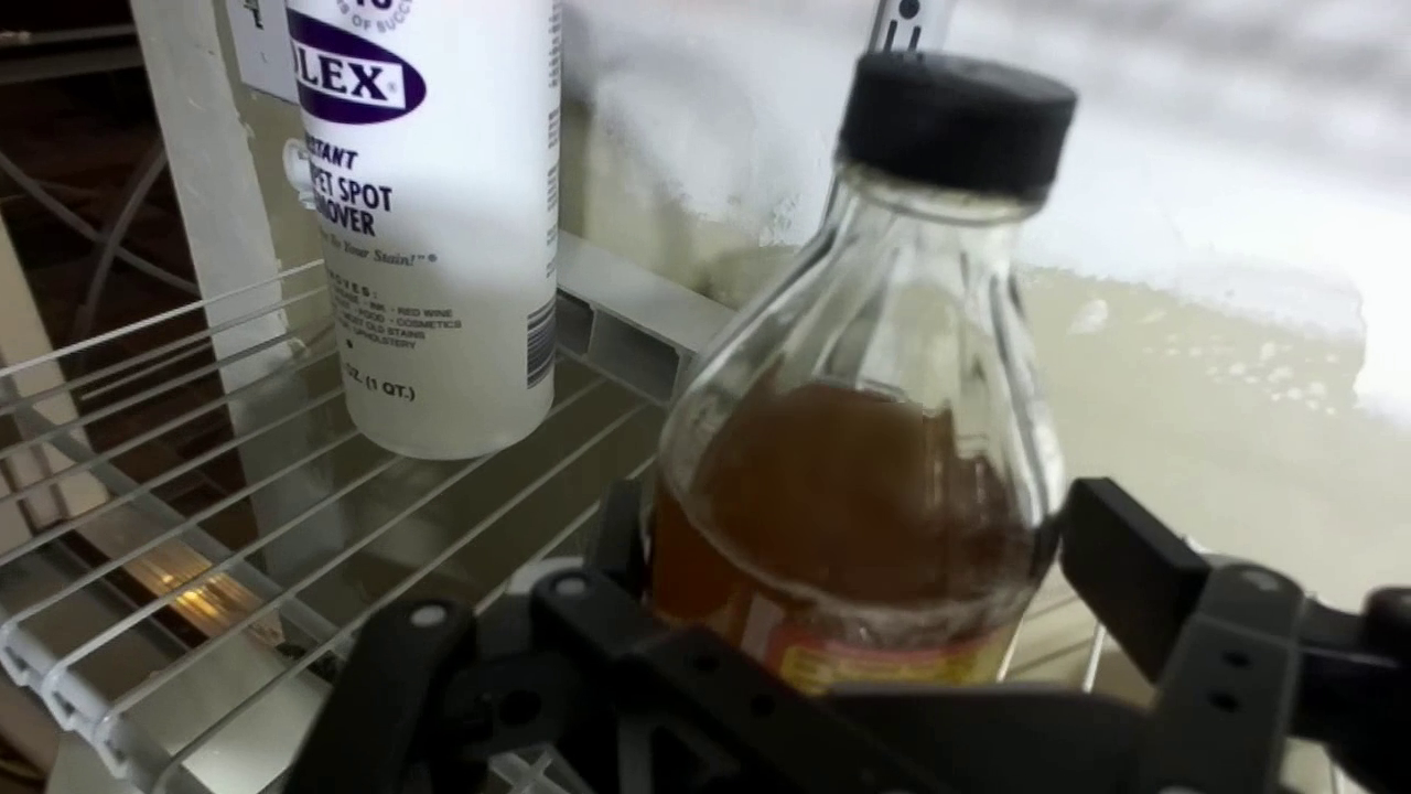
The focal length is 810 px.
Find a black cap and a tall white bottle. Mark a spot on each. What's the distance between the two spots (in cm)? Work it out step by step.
Black cap: at (956, 128), depth ~ 10.6 cm
Tall white bottle: at (441, 254), depth ~ 25.6 cm
Offset in the image plane ~ 11.8 cm
Depth offset = 25.6 - 10.6 = 15.0 cm
Straight-line distance = sqrt(offset in the image plane**2 + depth offset**2) = sqrt(11.8**2 + 15.0**2) = 19.1 cm
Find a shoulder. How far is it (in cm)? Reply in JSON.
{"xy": [839, 342], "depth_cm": 12.6}
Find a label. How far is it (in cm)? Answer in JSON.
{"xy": [882, 662], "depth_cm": 12.5}
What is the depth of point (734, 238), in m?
0.418
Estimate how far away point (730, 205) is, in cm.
41.0
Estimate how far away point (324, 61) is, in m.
0.225
